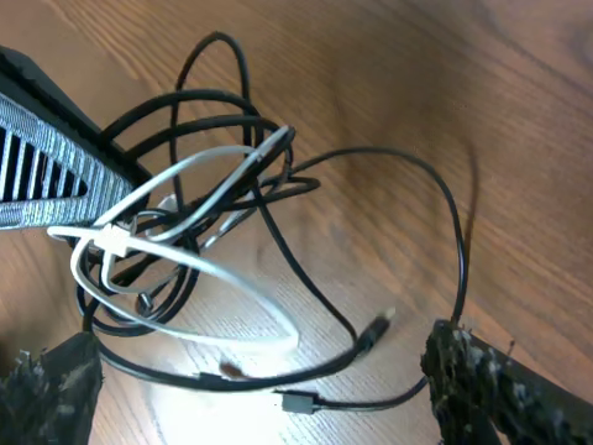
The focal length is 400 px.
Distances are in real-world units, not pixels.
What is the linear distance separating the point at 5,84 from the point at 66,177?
3.3 cm

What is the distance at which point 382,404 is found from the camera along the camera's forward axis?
1.062 feet

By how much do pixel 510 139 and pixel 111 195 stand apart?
0.31 metres

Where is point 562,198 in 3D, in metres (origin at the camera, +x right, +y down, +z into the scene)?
(0.194, -0.018, 0.315)

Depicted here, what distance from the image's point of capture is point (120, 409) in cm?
39.4

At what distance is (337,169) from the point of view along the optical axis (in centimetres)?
37.1

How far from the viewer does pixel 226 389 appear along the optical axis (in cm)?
36.4

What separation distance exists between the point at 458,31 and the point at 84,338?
0.38 m

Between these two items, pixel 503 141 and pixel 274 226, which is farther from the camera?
pixel 274 226

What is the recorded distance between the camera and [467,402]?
3.44 inches

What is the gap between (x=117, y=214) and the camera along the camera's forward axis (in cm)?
12.8

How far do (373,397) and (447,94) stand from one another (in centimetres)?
25.8

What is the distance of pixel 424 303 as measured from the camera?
1.079ft

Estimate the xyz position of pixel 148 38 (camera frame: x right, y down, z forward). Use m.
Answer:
(-0.183, -0.228, 0.478)

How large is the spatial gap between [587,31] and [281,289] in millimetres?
317

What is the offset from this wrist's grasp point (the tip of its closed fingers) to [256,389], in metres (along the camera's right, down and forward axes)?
(-0.026, 0.115, 0.261)

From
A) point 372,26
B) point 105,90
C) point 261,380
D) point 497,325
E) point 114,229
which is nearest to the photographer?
point 114,229

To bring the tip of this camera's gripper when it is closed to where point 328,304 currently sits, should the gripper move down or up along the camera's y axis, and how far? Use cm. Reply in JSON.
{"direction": "down", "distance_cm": 3.6}

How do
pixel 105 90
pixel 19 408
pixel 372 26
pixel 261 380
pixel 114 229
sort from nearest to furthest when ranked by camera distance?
pixel 19 408 < pixel 114 229 < pixel 261 380 < pixel 372 26 < pixel 105 90

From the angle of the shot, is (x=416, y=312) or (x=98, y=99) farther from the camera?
(x=98, y=99)

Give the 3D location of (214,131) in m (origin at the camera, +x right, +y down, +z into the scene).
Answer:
(-0.088, -0.097, 0.420)

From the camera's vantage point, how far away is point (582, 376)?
0.29 m

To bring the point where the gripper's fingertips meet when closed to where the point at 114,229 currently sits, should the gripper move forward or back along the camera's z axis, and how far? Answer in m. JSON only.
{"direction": "forward", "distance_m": 0.035}

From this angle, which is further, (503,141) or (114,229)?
(503,141)

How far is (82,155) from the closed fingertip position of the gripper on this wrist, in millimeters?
86

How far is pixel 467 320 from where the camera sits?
318 millimetres
